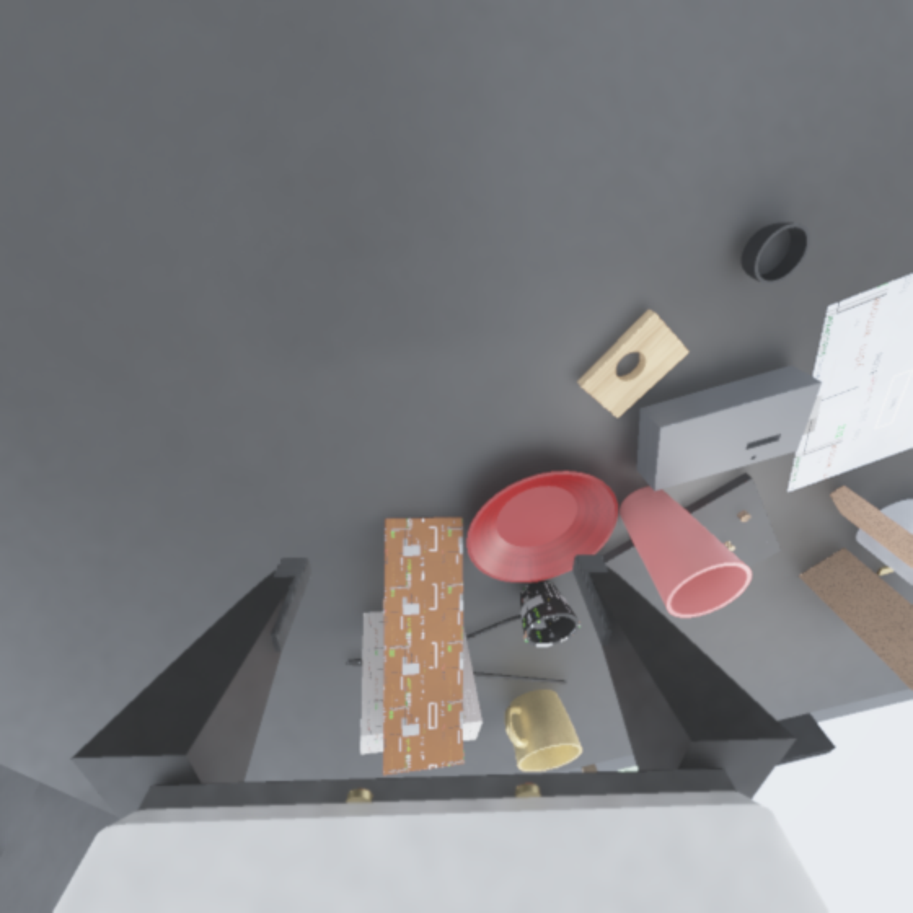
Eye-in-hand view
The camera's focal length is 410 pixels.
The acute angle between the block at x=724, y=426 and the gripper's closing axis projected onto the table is 14°.
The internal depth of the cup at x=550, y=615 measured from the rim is 40 millimetres.
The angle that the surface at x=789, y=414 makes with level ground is 0°.
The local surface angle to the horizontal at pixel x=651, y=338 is 0°.
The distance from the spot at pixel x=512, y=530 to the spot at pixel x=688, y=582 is 164 millimetres.
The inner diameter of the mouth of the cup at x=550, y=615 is 52 millimetres.
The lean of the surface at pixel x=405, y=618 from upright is 50°.
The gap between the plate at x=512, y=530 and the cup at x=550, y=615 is 29 millimetres.
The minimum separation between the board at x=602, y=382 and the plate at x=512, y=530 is 53 millimetres.
